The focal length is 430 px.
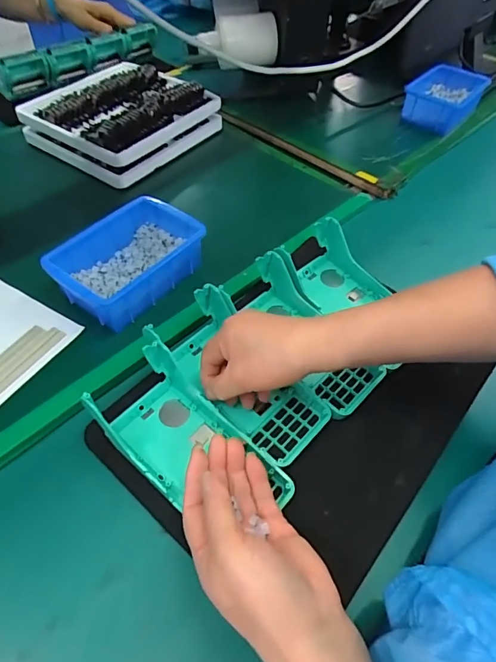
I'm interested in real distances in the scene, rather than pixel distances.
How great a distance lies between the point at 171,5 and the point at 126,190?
81.5cm

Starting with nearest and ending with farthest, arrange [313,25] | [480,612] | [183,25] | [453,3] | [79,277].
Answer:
[480,612] < [79,277] < [453,3] < [313,25] < [183,25]

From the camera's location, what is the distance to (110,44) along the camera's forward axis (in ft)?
2.550

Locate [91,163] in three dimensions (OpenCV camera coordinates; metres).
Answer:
(-0.213, -0.227, 0.580)

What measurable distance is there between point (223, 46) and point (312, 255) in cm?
49.1

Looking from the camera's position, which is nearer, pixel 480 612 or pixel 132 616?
pixel 480 612

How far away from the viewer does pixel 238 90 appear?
2.552 ft

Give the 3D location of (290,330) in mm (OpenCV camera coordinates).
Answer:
(32, 0, 328)

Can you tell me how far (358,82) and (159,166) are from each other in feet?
1.466

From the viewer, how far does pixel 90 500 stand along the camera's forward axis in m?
0.382

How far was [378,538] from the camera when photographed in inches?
13.35

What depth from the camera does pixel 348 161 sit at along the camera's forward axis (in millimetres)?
652

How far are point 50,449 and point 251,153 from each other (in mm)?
487

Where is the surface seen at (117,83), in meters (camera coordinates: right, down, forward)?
(-0.201, -0.381, 0.660)

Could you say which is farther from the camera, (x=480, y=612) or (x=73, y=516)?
(x=73, y=516)

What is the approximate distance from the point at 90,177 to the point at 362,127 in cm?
44.6

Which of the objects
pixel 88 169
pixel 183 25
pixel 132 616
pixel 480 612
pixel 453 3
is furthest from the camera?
pixel 183 25

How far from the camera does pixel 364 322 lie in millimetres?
318

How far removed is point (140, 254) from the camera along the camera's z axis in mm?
481

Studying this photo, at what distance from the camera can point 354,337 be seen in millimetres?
316

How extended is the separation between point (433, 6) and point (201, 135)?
1.283ft

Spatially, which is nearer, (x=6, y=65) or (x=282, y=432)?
(x=282, y=432)

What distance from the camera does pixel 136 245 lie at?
49.3cm
